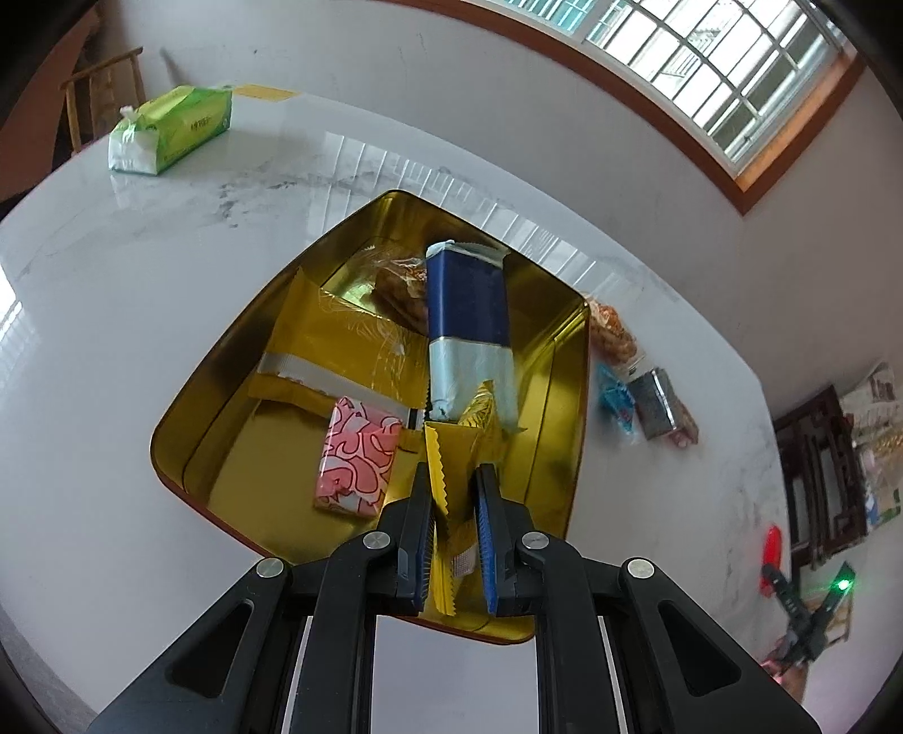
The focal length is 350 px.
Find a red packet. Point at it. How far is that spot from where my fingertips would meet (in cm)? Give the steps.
Where the fingertips would meet: at (452, 471), depth ≈ 13.1 cm
Red packet: at (362, 437), depth ≈ 14.7 cm
Ahead = object depth − fingertip depth = 14.7 − 13.1 = 1.6 cm
Right of the fingertips ≈ -3.9 cm
Down from the fingertips ≈ -1.0 cm
Distance = √(ahead² + right² + down²) = √(1.6² + (-3.9)² + (-1.0)²) = 4.3 cm
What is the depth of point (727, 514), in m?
0.291
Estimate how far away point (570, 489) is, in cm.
16.0
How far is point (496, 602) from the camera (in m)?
0.065
